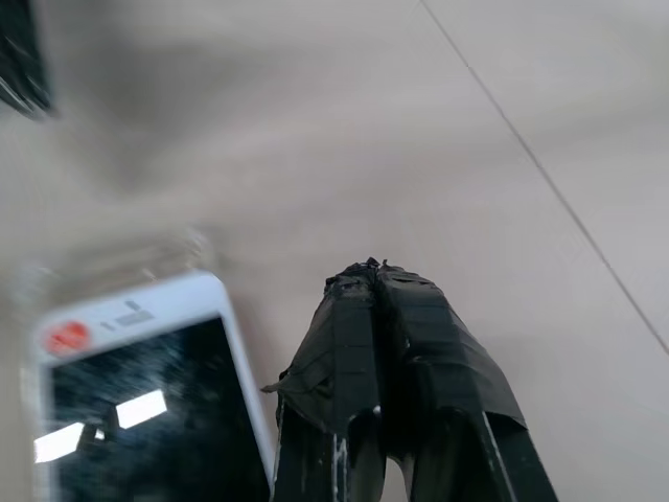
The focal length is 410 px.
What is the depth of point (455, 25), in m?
0.214
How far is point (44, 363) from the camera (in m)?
0.112
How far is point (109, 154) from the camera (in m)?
0.148
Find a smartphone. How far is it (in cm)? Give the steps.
Position in the image: (147, 387)
Edge pixels: (39, 387), (254, 387)
Size in the image = 254 - 39 = 215 px
Physical size: about 5.8 cm
Depth = focal length * physical size / size in the image = 410 * 5.8 / 215 = 11.1 cm
